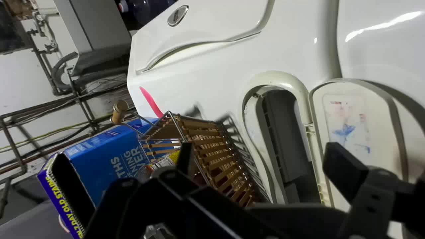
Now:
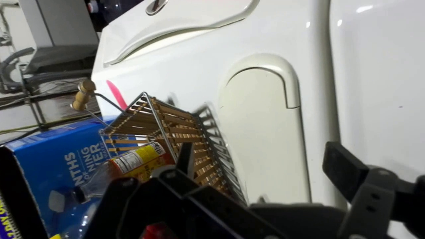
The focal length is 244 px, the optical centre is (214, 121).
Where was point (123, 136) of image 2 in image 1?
[159, 140]
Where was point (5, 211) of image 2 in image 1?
[69, 209]
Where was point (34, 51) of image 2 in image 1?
[78, 56]
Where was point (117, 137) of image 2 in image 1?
[153, 141]
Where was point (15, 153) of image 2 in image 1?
[71, 161]
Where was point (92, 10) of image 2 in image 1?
[123, 10]
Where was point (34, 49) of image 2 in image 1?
[77, 54]
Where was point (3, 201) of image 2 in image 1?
[67, 201]
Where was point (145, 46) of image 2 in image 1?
[169, 56]
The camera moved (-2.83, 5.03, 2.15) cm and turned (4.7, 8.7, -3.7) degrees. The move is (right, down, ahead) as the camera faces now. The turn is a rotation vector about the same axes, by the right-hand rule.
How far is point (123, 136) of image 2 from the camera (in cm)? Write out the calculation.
In image 1: (159, 140)
Lens distortion: small
Without the rotation = (159, 140) rotated by (-4.7, -8.7, 3.7) degrees = (116, 157)
Shift in y = 157 - 136 = 21 px
Pixels from centre = 157 - 121 = 36 px
Depth = (focal length · move down - pixels from centre · move ahead) / shift = (244 · 5.03 - 36 · 2.15) / 21 = (1227.32 - 77.4) / 21 = 1149.92 / 21 = 54.8 cm
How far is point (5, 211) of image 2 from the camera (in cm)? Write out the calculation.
In image 1: (69, 209)
Lens distortion: small
Without the rotation = (69, 209) rotated by (-4.7, -8.7, 3.7) degrees = (0, 232)
Shift in y = 232 - 211 = 21 px
Pixels from centre = 232 - 121 = 111 px
Depth = (focal length · move down - pixels from centre · move ahead) / shift = (244 · 5.03 - 111 · 2.15) / 21 = (1227.32 - 238.65) / 21 = 988.67 / 21 = 47.1 cm
